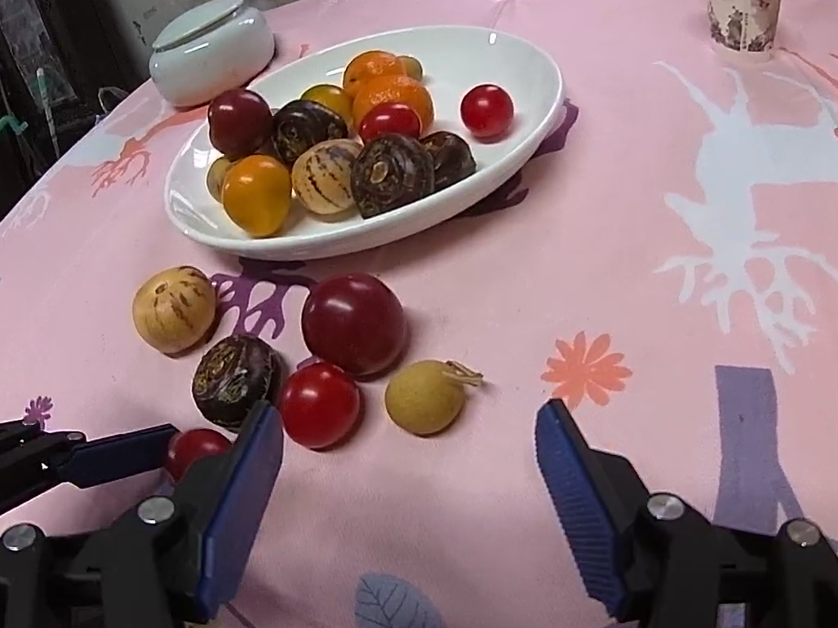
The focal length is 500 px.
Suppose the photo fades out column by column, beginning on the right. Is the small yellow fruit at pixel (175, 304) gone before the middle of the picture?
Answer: no
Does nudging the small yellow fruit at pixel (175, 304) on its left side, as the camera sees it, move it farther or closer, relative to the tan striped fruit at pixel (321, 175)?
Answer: closer
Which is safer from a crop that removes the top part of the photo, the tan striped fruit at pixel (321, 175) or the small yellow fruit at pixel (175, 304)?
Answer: the small yellow fruit
